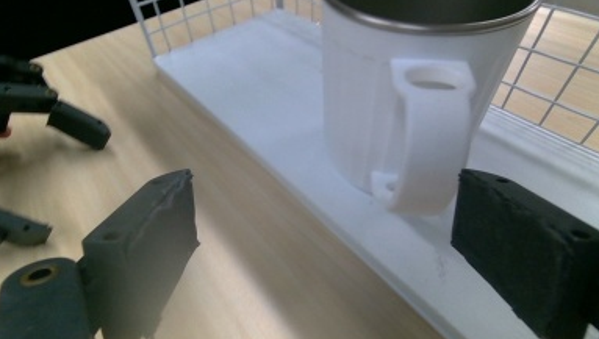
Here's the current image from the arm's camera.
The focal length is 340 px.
The mug at pixel x=385, y=97 is how far from the camera in centimeters? Leave out the unit. Write "null" for anything that's not in the picture.
14.0
How far off is the spot at x=552, y=219 from the spot at x=351, y=67 in centimeters? Leave out the unit.
9.5
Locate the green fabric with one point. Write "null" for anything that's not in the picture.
null
How far into the scene is the spot at x=482, y=303, counting from the camera in centimeters? Leave out the unit.
15.2
